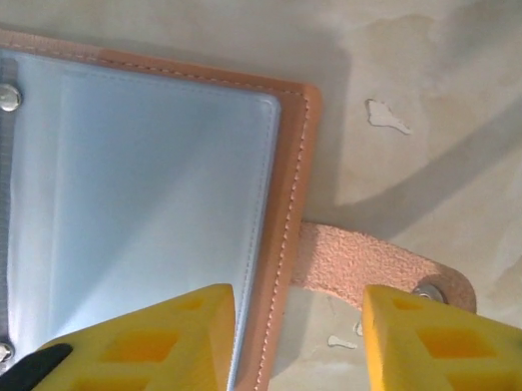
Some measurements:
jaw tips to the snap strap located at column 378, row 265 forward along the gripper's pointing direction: 0.029 m
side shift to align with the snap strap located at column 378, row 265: right by 0.025 m
